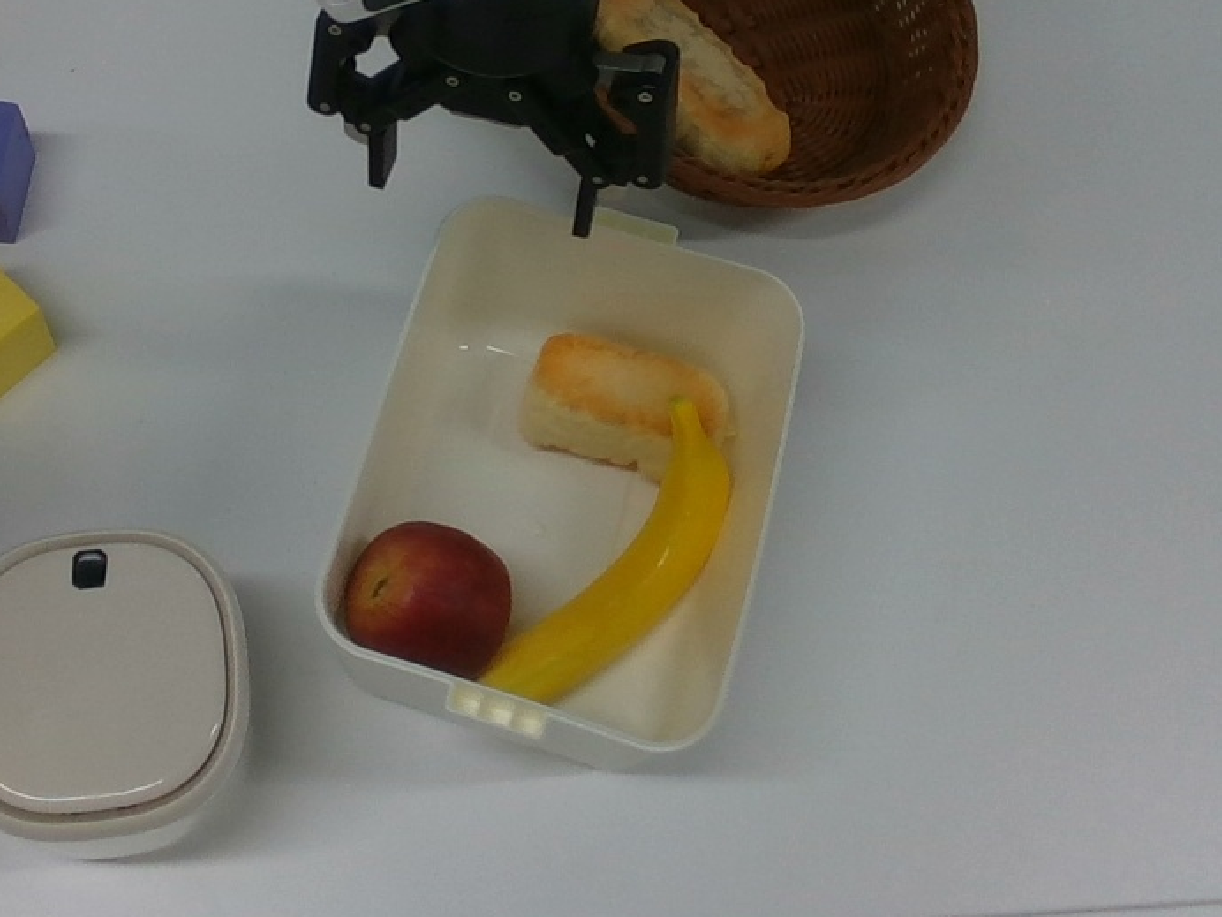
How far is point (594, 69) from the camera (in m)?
0.606
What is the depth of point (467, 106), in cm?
63.6
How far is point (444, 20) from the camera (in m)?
0.564
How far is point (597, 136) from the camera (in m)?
0.654
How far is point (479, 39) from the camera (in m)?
0.564
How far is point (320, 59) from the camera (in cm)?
63.8
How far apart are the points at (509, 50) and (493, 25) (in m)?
0.013
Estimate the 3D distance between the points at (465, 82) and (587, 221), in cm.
9.7
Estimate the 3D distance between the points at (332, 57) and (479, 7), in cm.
9.9
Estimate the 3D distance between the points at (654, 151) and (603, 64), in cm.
4.2
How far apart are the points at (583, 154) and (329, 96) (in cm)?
10.8
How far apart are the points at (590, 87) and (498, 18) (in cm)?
6.8
